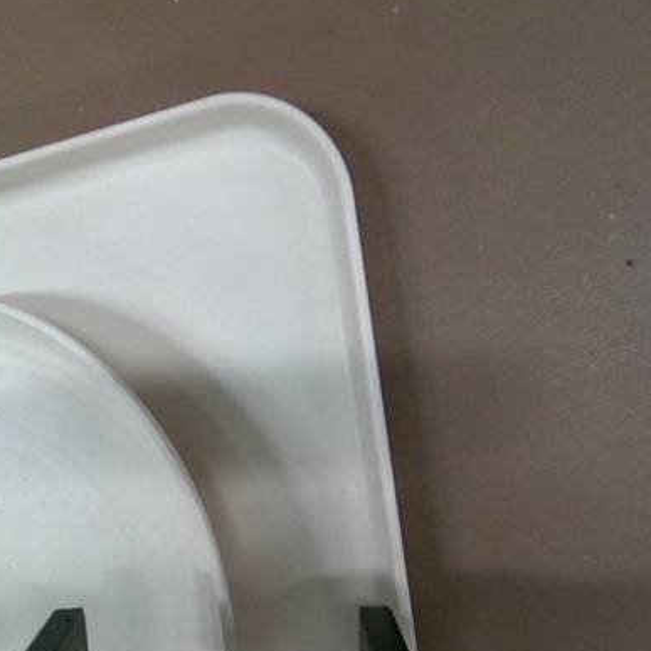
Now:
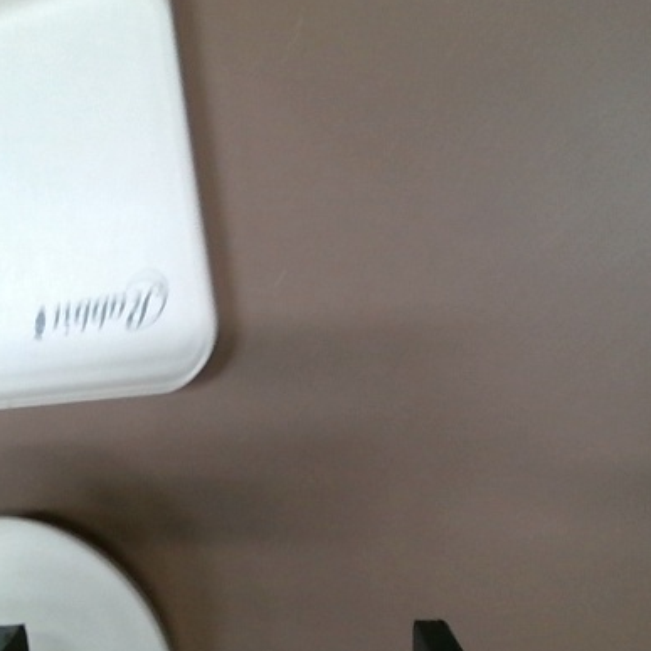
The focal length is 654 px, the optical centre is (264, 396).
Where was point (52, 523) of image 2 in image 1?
out of view
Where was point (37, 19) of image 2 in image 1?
[106, 223]
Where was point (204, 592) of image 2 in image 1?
out of view
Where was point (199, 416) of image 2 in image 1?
out of view
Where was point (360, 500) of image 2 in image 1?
out of view
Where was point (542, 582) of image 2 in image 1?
out of view
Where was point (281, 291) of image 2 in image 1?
out of view
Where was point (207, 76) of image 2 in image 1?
[422, 334]
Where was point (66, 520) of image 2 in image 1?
out of view
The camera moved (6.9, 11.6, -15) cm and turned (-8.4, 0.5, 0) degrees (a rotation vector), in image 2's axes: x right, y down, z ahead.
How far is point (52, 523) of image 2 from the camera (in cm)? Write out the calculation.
Same point in image 1: out of view, so can't triangulate
Depth by eye ~ 39.5 cm
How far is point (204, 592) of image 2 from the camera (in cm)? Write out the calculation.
Same point in image 1: out of view, so can't triangulate
Depth by eye ~ 37.3 cm
